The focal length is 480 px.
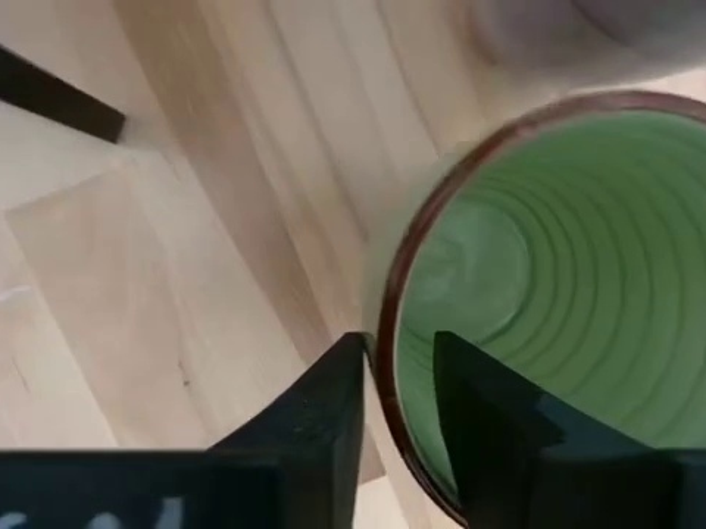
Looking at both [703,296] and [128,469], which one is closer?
[128,469]

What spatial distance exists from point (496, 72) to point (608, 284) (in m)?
0.097

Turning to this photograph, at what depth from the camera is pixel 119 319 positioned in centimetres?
18.5

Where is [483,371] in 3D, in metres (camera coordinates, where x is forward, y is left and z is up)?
(0.083, -0.023, -0.019)

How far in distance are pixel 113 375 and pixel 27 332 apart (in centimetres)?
3.6

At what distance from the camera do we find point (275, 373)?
0.194 meters

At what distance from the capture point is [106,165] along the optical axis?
17.7 centimetres

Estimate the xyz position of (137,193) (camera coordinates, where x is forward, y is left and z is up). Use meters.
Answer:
(0.180, 0.081, 0.027)

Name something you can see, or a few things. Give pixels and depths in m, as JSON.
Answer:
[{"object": "green mug", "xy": [614, 294], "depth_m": 0.135}]

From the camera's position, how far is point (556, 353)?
15.0 centimetres

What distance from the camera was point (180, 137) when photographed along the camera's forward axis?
0.179m

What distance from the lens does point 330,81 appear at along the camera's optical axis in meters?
0.182

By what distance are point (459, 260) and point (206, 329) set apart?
0.332 feet

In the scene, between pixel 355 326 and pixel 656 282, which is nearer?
pixel 656 282

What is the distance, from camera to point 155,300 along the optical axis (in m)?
0.185

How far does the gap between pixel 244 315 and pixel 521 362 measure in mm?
105

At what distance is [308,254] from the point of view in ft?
0.621

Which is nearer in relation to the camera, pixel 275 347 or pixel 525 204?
pixel 525 204
